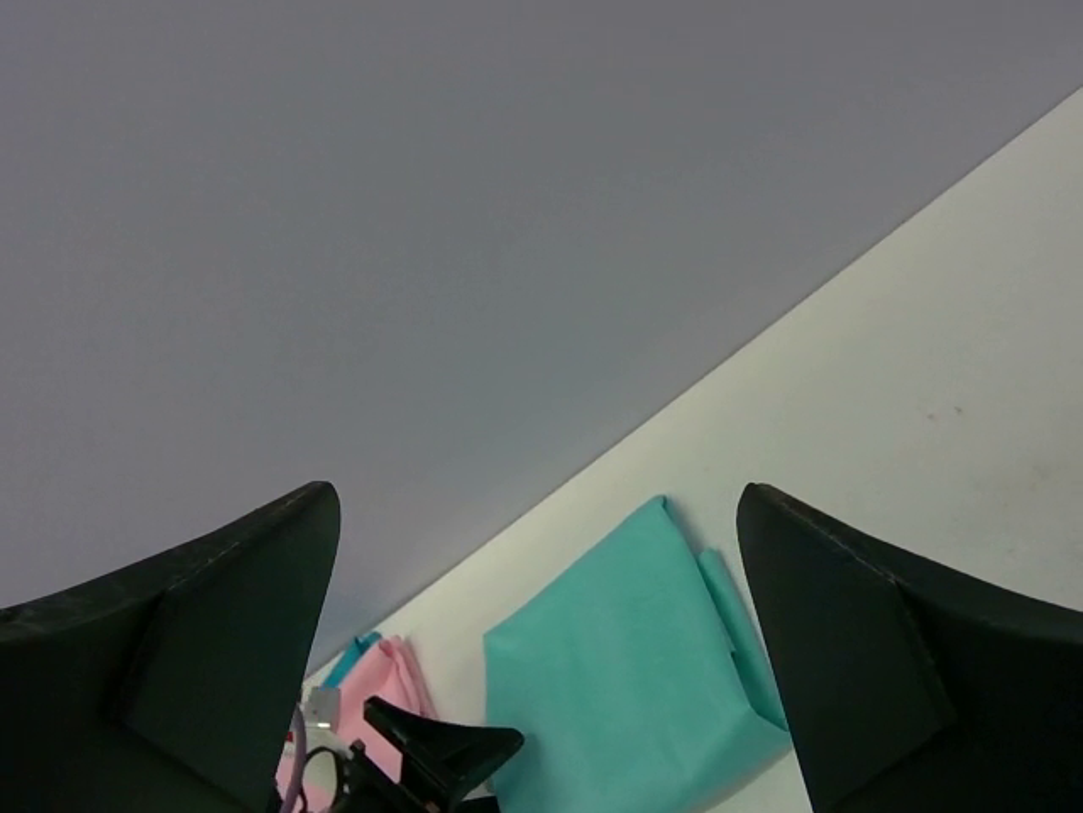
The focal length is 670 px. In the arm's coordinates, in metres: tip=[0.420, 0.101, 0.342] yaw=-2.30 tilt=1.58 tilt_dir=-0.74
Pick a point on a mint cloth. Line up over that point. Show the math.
Mint cloth: at (630, 673)
Going straight down, the gripper lands at: (1035, 752)
Offset right in the image ≈ -0.242 m
Offset up in the image ≈ 0.097 m
Image right, in the arm's axes = (cos(yaw), sin(yaw)) = (cos(-2.30), sin(-2.30)) = (-0.666, -0.746)
Image up, in the arm's axes = (-sin(yaw), cos(yaw)) = (0.746, -0.666)
Move = offset right × image right + offset up × image up = -0.242 × (-0.666, -0.746) + 0.097 × (0.746, -0.666) = (0.234, 0.116) m
Target = tip + move = (0.420, 0.101) + (0.234, 0.116) = (0.654, 0.217) m
Distance to move = √(0.234² + 0.116²) = 0.261 m
Lined up before moving (within 0.02 m)? 0.261 ≥ 0.02, so no
